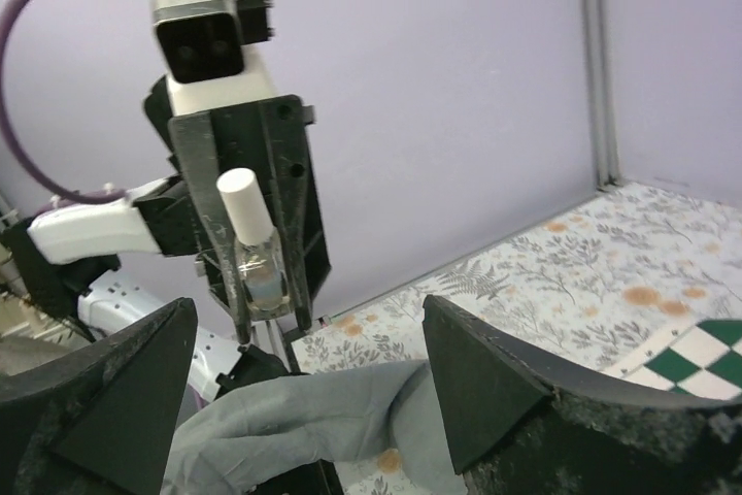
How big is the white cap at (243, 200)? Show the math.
Physical size ≈ 3.2 cm
Opposite edges: (232, 170), (260, 242)
Size in the image = √((260 − 232)² + (242 − 170)²) = 77 px
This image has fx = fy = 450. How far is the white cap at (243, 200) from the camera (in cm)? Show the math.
Distance from the camera = focal length × physical size / size in the image = 450 × 3.2 / 77 = 18.7 cm
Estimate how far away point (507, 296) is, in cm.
68.1
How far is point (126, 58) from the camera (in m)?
0.640
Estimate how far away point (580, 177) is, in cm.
89.9
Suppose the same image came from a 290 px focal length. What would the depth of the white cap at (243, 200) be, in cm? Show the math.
Distance from the camera = focal length × physical size / size in the image = 290 × 3.2 / 77 = 12.1 cm
